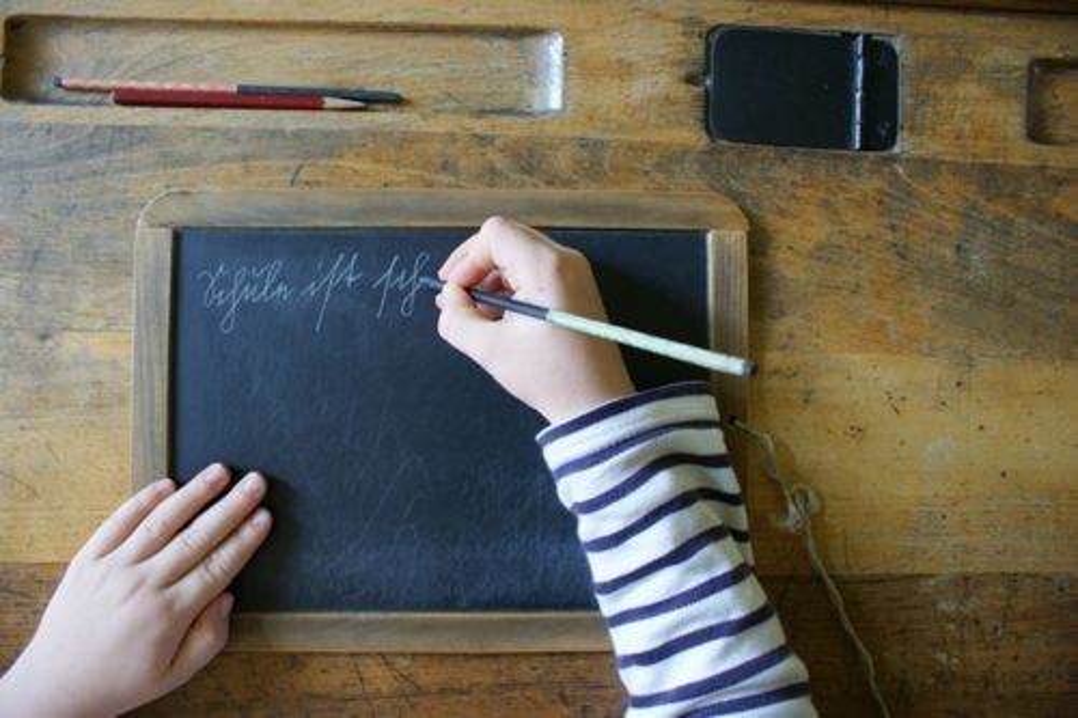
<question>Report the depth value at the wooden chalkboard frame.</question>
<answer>It's about 0.683 meters away.</answer>
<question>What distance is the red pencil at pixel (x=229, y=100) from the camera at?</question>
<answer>Close to 0.689 meters.</answer>
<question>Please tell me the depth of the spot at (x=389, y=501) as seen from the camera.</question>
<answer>Roughly 0.676 meters.</answer>
